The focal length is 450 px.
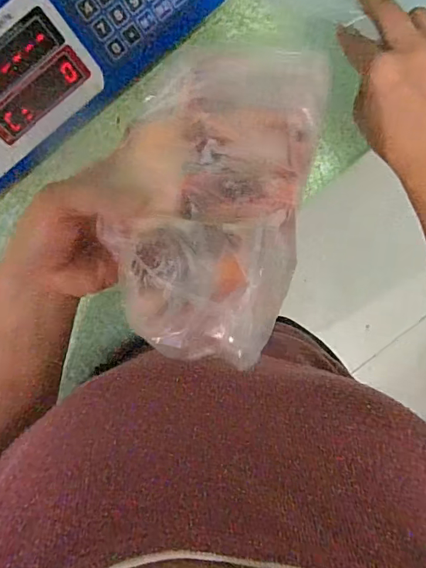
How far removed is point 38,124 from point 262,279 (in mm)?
304

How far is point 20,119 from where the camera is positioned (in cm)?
40.0

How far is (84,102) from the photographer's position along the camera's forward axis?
415 millimetres

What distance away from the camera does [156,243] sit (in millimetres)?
229

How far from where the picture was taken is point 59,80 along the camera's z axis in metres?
0.397

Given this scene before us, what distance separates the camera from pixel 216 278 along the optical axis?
0.212 meters

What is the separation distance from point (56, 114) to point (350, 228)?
3.118ft

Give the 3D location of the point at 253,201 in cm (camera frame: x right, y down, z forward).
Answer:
(2.0, -4.1, 22.2)

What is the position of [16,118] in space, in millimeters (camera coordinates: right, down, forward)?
(-174, -147, 398)

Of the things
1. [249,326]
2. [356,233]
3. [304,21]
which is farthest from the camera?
[356,233]

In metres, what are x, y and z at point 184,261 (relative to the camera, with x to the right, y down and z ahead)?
(-0.014, -0.011, 0.221)

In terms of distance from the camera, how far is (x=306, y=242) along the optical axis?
4.146ft

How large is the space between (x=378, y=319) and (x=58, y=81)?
3.386 feet

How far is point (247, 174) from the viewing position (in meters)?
0.227

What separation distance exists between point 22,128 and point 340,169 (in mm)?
300

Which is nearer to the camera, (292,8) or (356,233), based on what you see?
(292,8)

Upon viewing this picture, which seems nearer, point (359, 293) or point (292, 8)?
point (292, 8)

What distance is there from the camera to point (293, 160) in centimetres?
22.5

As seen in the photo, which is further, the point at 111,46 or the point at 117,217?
the point at 111,46

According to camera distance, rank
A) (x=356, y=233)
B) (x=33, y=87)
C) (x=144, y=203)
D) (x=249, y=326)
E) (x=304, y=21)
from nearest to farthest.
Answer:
(x=249, y=326) → (x=144, y=203) → (x=33, y=87) → (x=304, y=21) → (x=356, y=233)

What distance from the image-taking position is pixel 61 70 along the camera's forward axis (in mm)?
393

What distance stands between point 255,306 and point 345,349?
3.634 feet

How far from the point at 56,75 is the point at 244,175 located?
10.27 inches
